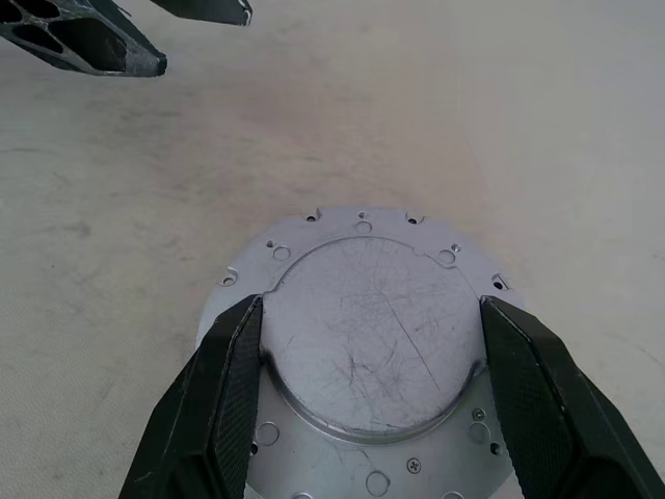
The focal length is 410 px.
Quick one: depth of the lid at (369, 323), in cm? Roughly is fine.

Maybe 10 cm.

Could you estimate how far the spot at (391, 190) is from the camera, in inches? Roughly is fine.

Looks like 7 in.

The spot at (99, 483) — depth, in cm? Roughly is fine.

11 cm from the camera.

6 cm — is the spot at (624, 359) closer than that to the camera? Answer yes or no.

no

